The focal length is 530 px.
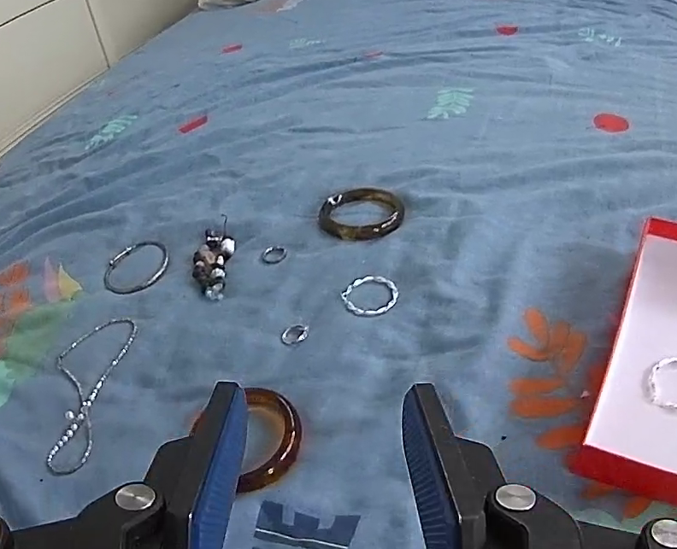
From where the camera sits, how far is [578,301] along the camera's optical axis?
0.35 m

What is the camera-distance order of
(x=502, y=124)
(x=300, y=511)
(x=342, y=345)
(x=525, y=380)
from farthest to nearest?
(x=502, y=124), (x=342, y=345), (x=525, y=380), (x=300, y=511)

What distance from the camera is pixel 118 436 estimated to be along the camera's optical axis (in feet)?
1.13

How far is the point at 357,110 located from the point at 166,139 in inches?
10.46

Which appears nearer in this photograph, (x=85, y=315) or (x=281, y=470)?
(x=281, y=470)

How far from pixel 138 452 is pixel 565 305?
0.32m

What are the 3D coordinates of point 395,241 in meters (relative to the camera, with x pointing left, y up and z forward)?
(-0.047, 0.028, 0.436)

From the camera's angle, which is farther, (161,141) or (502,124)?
(161,141)

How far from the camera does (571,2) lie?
3.135ft

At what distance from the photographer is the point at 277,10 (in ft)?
3.98

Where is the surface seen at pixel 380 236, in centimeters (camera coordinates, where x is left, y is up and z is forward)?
(-3.6, 3.2, 44.4)

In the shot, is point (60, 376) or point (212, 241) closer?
point (60, 376)

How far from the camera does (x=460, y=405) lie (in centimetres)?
31.2

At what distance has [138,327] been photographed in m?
0.43

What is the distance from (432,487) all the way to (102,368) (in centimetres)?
38.1

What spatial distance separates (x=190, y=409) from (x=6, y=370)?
0.699ft

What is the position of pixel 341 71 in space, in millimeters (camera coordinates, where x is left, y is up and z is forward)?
(-6, 311, 765)

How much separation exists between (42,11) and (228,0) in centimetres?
58.5

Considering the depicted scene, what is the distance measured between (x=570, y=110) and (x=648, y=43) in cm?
36.9

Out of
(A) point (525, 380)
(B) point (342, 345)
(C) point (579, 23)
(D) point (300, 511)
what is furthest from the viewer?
(C) point (579, 23)

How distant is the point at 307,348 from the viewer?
14.70 inches

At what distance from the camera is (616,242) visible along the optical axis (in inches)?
15.37

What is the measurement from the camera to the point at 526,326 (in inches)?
13.61
